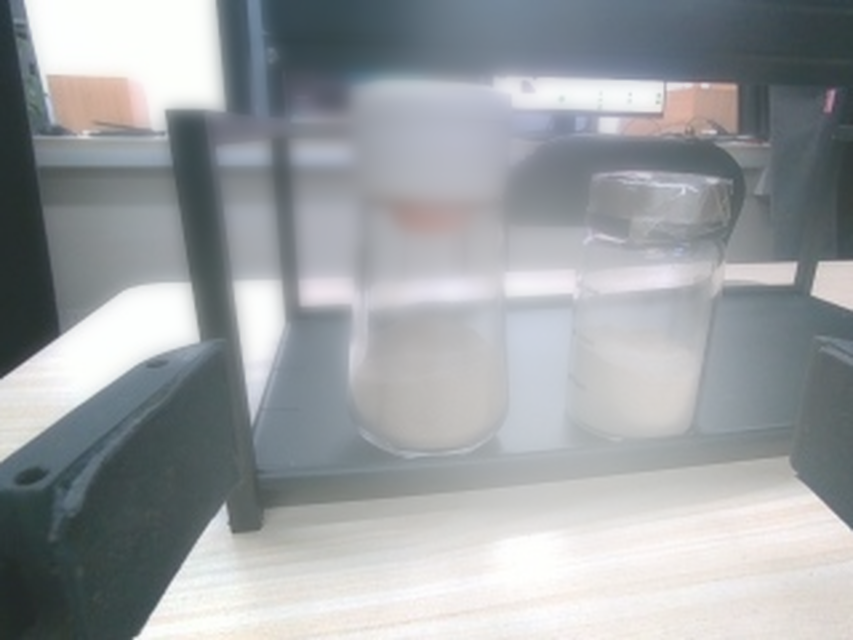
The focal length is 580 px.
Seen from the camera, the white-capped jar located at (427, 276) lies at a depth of 235 mm.
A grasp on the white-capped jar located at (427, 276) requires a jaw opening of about 65 mm.
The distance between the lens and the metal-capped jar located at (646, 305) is 270 mm.
